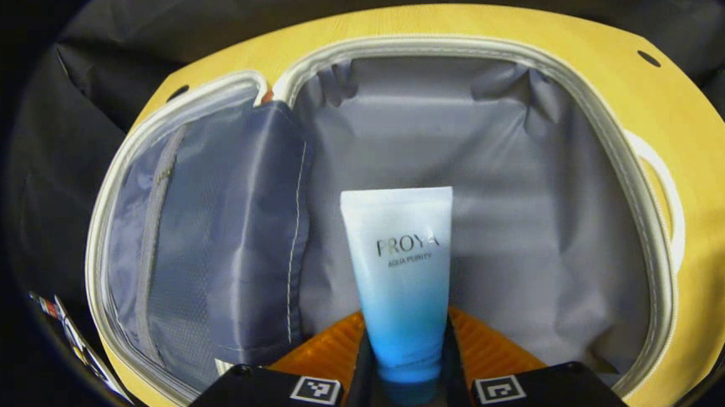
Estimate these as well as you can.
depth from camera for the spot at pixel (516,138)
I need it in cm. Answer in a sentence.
Looking through the camera, the spot at pixel (516,138) is about 16.8 cm away.
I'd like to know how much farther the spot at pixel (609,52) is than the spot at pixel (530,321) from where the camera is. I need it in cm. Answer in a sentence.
How much farther the spot at pixel (609,52) is than the spot at pixel (530,321) from the camera: 7.8 cm.
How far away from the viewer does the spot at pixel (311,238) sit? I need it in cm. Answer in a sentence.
The depth of the spot at pixel (311,238) is 16.2 cm.
